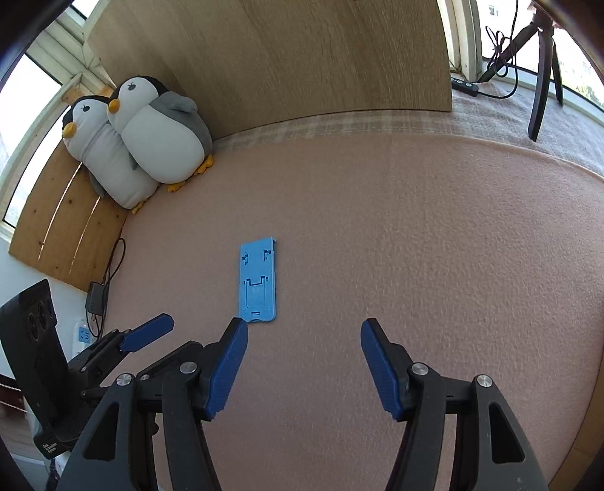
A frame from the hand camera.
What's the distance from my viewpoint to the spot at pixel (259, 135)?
approx. 31.3 cm
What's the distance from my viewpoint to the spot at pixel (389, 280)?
approx. 16.9 cm
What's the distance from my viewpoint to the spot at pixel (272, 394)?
approx. 17.2 cm
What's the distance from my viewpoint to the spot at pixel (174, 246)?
approx. 29.6 cm
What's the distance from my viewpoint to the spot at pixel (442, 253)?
approx. 15.8 cm
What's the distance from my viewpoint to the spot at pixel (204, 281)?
approx. 24.6 cm
